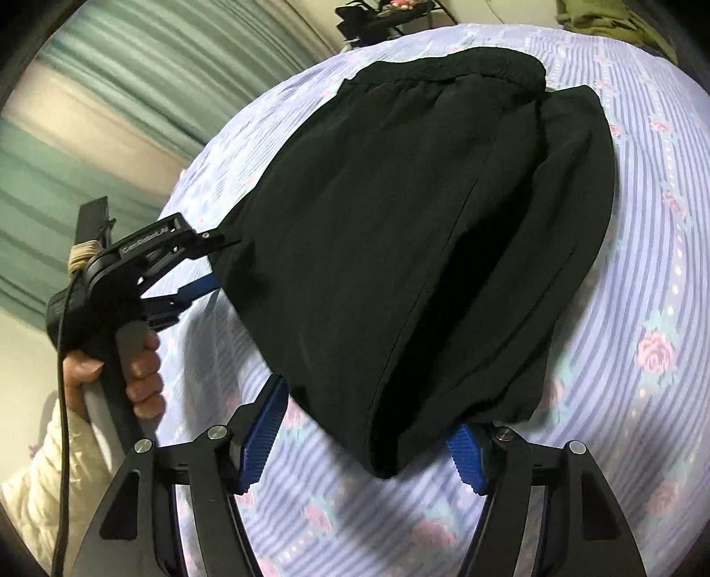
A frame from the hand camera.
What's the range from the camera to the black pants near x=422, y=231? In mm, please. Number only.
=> 109
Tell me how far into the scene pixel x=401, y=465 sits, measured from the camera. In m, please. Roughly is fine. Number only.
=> 0.09
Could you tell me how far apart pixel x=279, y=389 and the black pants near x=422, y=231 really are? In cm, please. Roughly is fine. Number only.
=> 9
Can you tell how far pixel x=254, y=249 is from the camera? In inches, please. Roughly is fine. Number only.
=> 8
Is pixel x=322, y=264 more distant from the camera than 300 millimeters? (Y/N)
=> N
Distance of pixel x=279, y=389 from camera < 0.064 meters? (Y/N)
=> N
